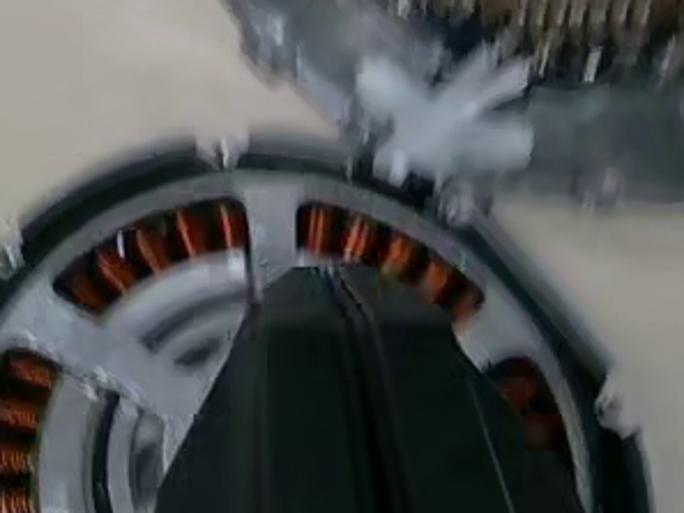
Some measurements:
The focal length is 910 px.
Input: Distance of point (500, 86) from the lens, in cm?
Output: 12.0 centimetres
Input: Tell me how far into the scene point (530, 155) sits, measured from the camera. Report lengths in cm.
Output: 12.4 centimetres
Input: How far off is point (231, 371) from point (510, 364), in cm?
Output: 5.4 centimetres
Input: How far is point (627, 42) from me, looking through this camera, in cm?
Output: 11.2 centimetres
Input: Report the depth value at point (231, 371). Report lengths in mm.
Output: 75 millimetres
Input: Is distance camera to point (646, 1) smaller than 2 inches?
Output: no
